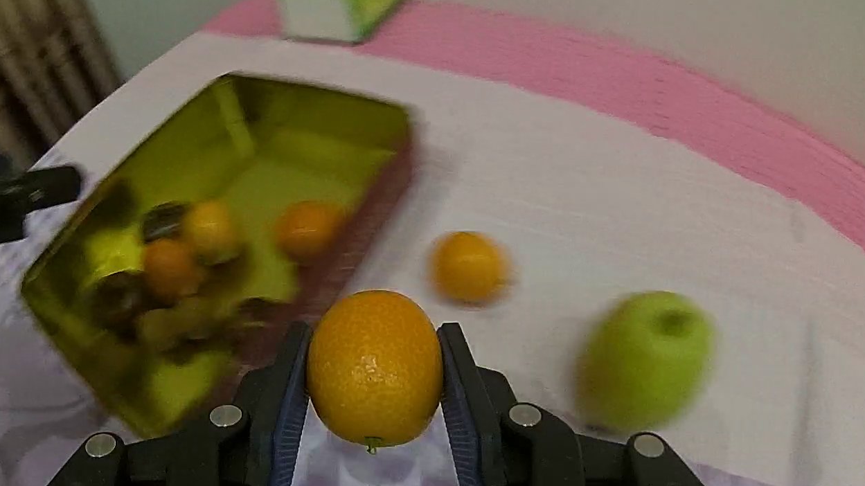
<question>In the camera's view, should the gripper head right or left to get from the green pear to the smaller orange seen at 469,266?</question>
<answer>left</answer>
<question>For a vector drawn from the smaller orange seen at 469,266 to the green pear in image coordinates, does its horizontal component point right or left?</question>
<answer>right</answer>
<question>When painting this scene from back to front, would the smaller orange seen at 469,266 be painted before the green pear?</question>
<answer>yes</answer>
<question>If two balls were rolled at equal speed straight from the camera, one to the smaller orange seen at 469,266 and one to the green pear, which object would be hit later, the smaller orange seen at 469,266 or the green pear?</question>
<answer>the smaller orange</answer>
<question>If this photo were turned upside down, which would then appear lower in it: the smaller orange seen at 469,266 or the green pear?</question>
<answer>the smaller orange</answer>
